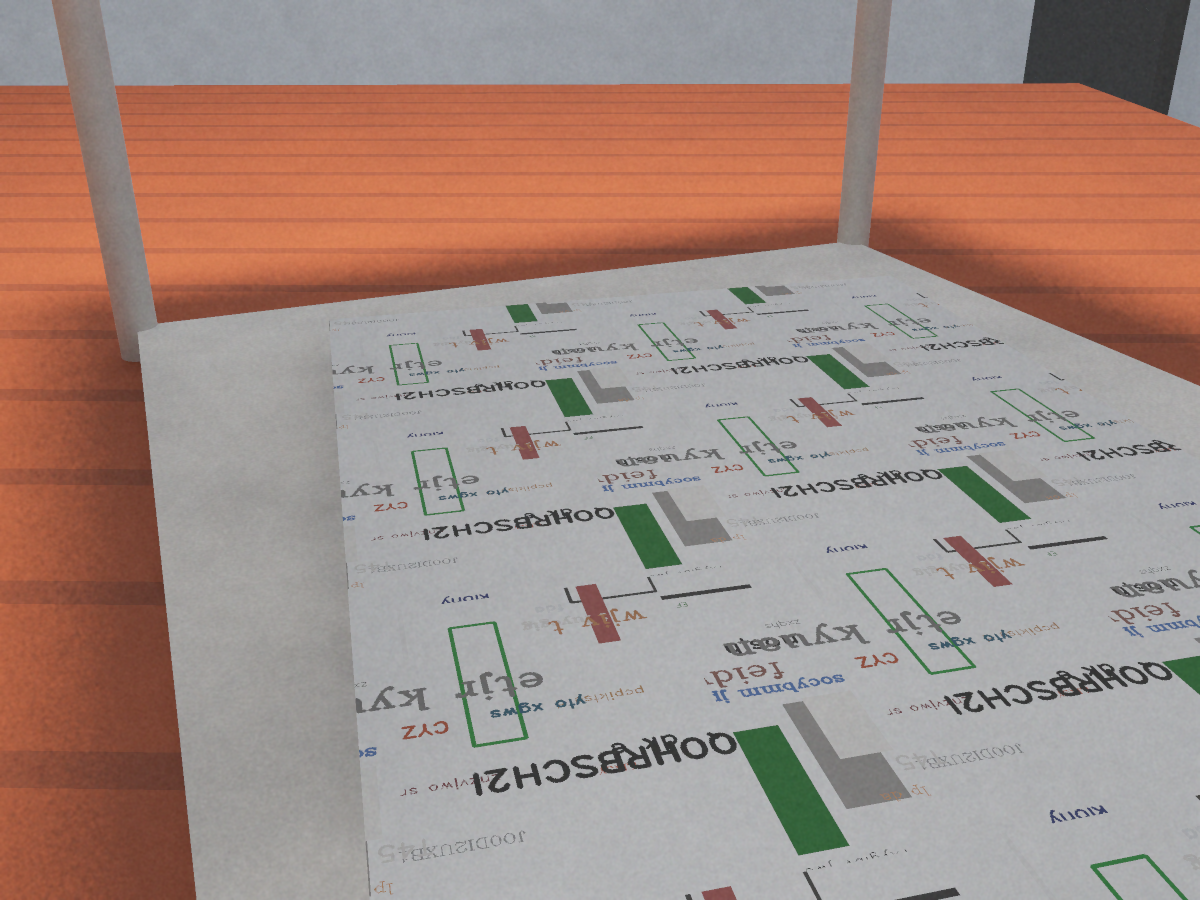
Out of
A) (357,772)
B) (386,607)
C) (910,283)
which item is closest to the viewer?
(357,772)

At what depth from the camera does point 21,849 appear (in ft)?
0.518

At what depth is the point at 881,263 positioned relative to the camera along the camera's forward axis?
38.8cm

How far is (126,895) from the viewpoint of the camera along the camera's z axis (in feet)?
0.494

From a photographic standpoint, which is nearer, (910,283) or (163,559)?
(163,559)

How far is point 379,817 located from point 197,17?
9.810ft

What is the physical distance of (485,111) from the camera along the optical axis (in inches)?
30.25

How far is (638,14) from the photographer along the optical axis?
2.893 m

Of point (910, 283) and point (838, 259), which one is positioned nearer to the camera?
point (910, 283)

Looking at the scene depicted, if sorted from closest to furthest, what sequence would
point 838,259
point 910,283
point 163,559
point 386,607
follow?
point 386,607 < point 163,559 < point 910,283 < point 838,259

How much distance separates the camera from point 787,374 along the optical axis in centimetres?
26.7

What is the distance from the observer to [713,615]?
0.175 meters

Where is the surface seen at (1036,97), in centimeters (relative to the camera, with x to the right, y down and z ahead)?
(31.4, -25.4, 81.4)

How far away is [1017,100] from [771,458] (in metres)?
0.680

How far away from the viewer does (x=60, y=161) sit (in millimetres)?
615

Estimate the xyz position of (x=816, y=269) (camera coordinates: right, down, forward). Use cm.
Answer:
(7.3, -6.1, 38.2)

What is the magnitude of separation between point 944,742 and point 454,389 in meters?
0.146

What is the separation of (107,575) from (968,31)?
322.1 centimetres

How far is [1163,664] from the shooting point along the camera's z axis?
163 millimetres

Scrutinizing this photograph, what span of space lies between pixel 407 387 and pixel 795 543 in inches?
4.21

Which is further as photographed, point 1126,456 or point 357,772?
point 1126,456

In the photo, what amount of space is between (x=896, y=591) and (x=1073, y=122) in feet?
2.075

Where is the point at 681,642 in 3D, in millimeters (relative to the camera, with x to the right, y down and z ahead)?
(12, 29, 168)
